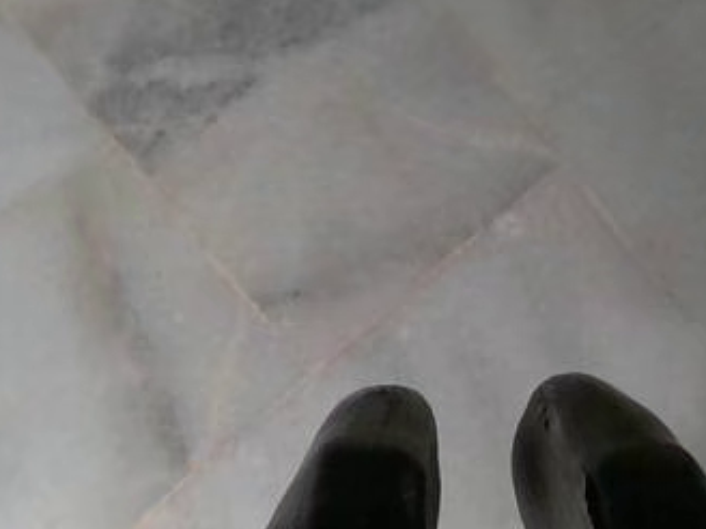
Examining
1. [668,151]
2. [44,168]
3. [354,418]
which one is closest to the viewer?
[354,418]

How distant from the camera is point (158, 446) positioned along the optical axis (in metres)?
0.696

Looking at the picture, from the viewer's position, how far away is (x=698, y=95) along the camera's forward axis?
0.652 m

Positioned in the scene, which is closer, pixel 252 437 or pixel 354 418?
pixel 354 418

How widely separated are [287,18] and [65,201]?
0.231m

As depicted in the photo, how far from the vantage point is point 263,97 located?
2.345ft

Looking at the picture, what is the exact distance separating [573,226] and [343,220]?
0.176 metres

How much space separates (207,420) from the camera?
0.690 metres

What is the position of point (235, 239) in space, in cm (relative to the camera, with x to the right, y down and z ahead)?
(-9.1, -1.8, 70.4)

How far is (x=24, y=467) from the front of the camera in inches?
28.25

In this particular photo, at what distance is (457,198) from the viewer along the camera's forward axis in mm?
674

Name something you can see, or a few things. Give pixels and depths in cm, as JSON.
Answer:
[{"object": "marble floor", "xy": [151, 164], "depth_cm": 72.6}]

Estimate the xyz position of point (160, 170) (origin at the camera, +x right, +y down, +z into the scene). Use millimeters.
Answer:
(-152, -73, 724)

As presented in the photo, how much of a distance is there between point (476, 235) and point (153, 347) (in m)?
0.269

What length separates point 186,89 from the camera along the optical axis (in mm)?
729

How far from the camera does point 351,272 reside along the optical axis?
2.240ft

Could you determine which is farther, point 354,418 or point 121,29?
point 121,29

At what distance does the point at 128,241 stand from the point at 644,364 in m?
0.414
